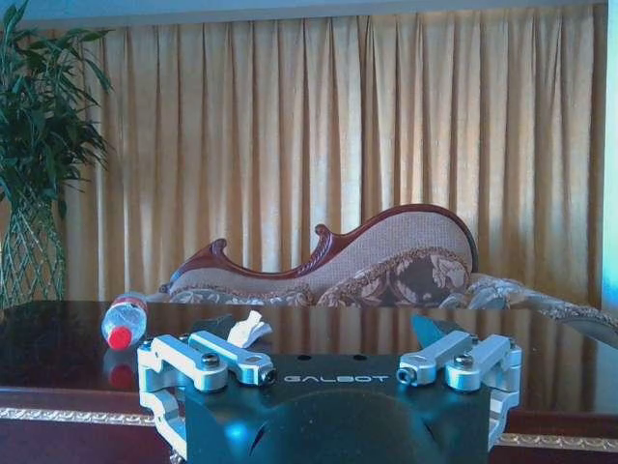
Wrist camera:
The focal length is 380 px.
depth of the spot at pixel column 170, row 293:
204.8 cm
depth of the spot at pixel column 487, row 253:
251.8 cm
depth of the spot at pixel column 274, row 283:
199.2 cm
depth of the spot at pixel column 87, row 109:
264.1 cm
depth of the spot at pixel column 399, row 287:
172.6 cm
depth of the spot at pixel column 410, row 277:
172.3 cm
